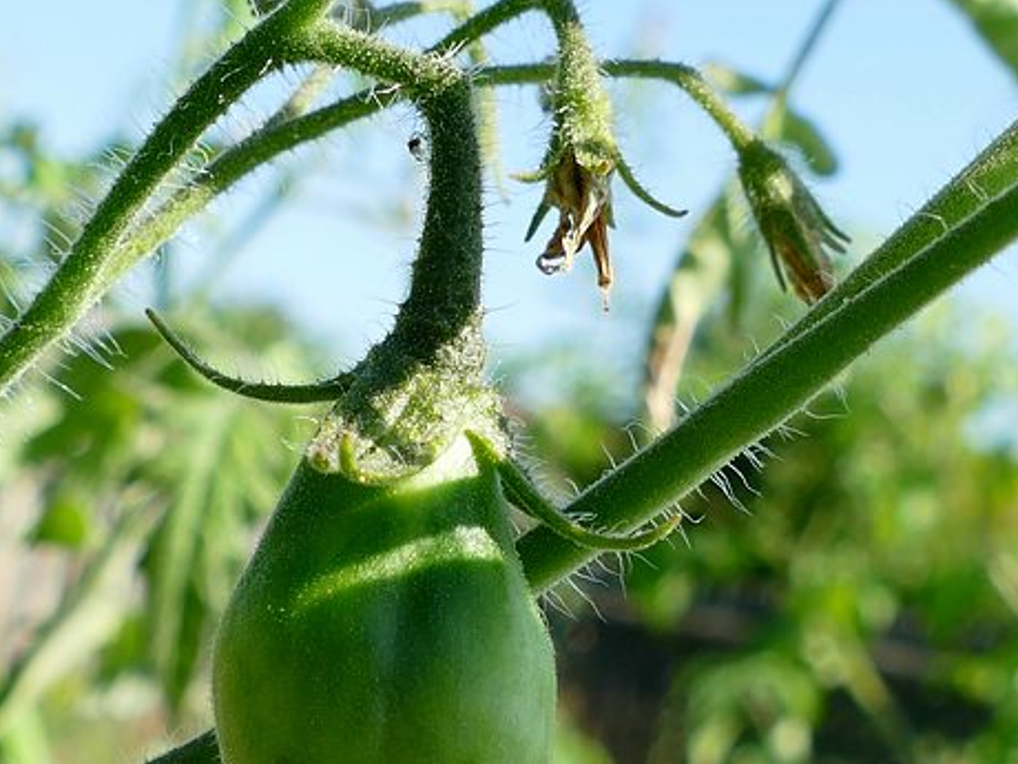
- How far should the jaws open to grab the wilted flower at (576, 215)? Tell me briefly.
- It's about 0.006 metres across.
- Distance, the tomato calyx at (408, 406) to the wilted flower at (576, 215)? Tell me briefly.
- I'd say 0.019 metres.
